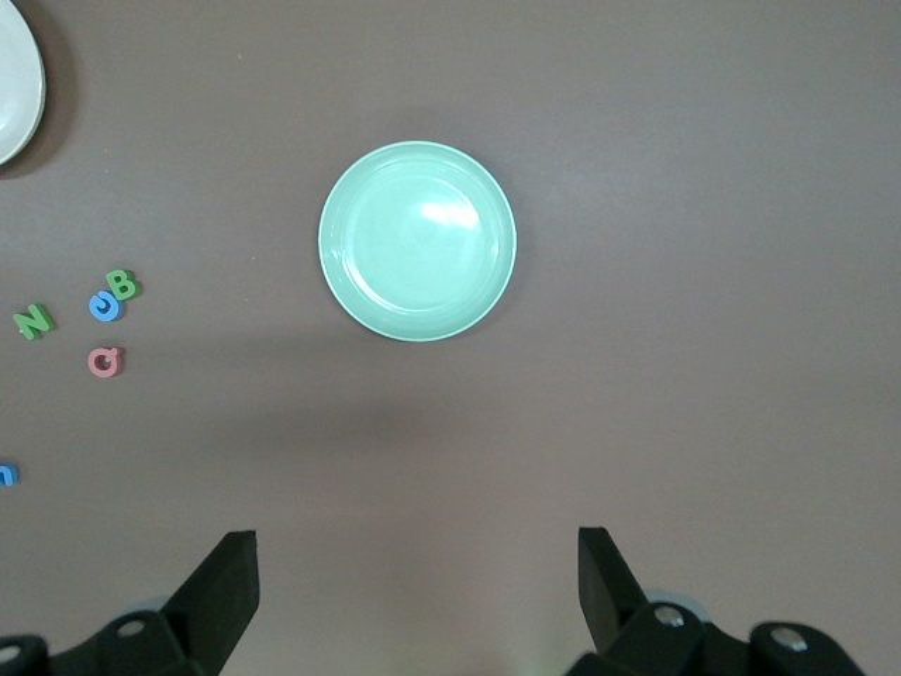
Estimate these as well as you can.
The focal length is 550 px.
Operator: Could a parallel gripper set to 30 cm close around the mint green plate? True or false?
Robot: True.
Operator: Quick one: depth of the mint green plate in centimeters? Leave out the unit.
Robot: 56.5
